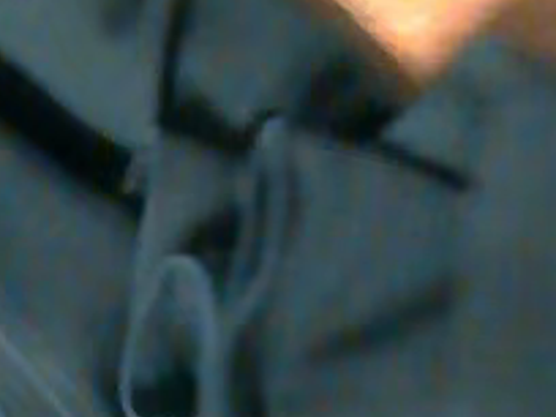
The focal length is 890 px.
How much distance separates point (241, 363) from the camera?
0.22 m

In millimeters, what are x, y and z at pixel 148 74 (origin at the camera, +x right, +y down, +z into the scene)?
(-35, -36, 237)

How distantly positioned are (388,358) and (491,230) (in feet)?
0.14

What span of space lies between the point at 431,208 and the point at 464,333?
32mm

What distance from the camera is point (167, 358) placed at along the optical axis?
22.2cm

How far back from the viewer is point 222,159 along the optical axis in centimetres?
23.4

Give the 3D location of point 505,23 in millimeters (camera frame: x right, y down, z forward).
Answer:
(65, -54, 260)

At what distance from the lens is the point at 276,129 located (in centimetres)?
23.5

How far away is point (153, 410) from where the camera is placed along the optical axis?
22.0 centimetres

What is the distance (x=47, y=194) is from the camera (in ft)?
0.76

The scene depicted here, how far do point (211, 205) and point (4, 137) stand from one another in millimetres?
60

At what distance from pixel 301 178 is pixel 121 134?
5.3cm

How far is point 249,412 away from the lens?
0.22 meters

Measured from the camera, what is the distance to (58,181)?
23.4 cm

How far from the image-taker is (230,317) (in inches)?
8.54

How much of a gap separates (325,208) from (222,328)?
0.04m

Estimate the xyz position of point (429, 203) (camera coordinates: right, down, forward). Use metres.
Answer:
(0.038, -0.001, 0.230)
